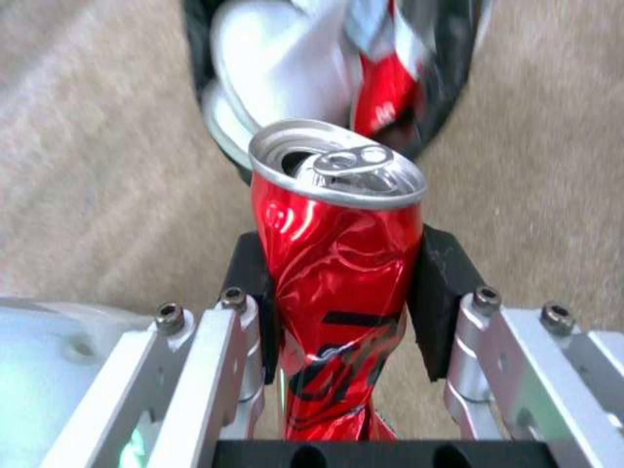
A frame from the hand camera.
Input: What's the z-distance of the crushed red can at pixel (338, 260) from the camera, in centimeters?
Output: 9.3 centimeters
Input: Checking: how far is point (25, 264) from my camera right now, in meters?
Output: 0.478 meters
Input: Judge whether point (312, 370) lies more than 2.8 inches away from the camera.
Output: yep
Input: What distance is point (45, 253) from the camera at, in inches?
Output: 18.8 inches
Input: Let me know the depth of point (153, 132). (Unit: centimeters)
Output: 48.2 centimeters
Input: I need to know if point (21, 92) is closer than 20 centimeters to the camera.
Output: nope
